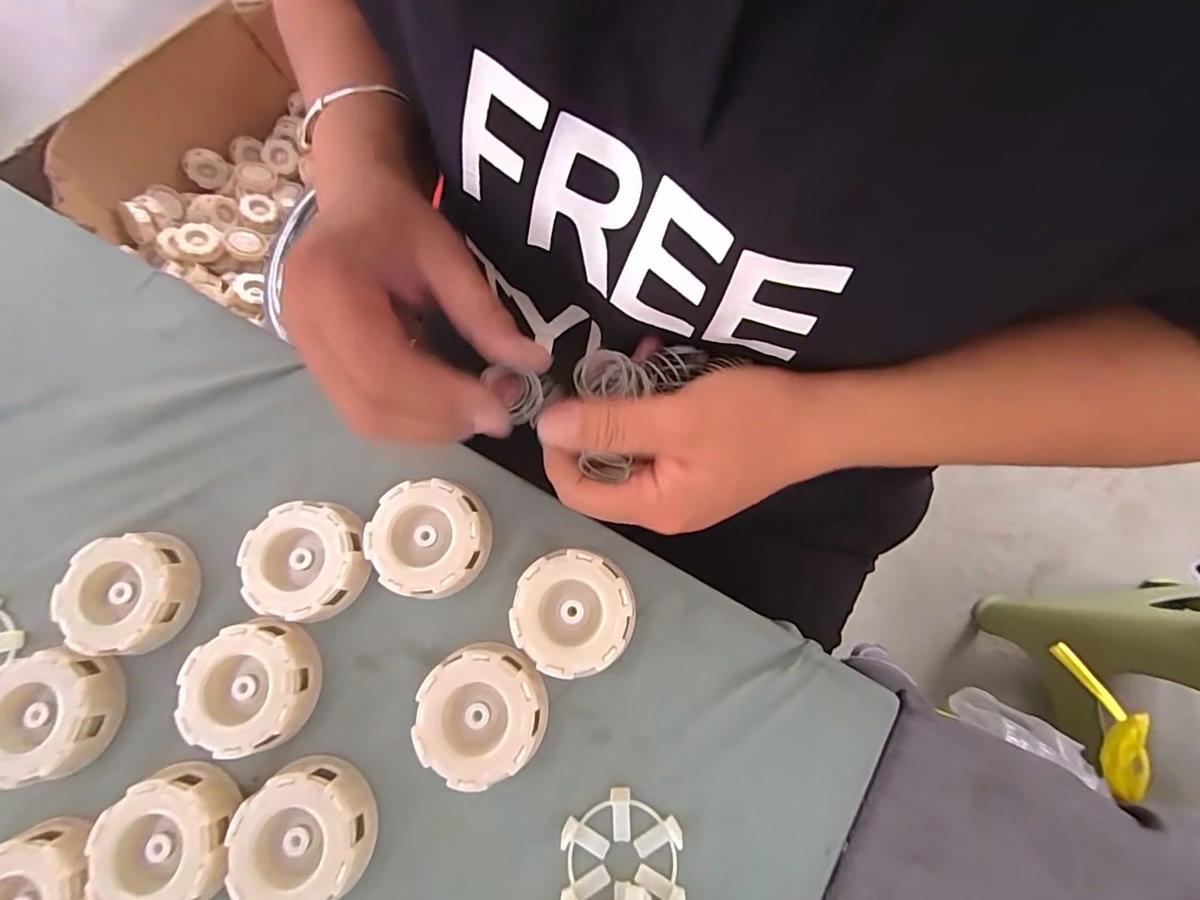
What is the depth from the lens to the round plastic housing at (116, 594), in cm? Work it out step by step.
Opposite edges: (51, 595), (200, 595)
Actual size across the view ≈ 7.8 cm
Apparent size = 200 − 51 = 149 px
Focal length ≈ 520 px
Depth = focal length × actual size / apparent size = 520 × 7.8 / 149 = 27.2 cm
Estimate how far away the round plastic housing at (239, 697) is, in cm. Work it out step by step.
Opposite edges: (176, 682), (322, 682)
Actual size across the view ≈ 7.3 cm
Apparent size = 322 − 176 = 146 px
Depth = focal length × actual size / apparent size = 520 × 7.3 / 146 = 26.0 cm
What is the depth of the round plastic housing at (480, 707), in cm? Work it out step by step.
Opposite edges: (479, 643), (479, 792)
Actual size across the view ≈ 7.4 cm
Apparent size = 792 − 643 = 149 px
Depth = focal length × actual size / apparent size = 520 × 7.4 / 149 = 25.8 cm
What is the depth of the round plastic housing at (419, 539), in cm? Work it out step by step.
Opposite edges: (362, 541), (492, 541)
Actual size across the view ≈ 7.0 cm
Apparent size = 492 − 362 = 130 px
Depth = focal length × actual size / apparent size = 520 × 7.0 / 130 = 28.0 cm
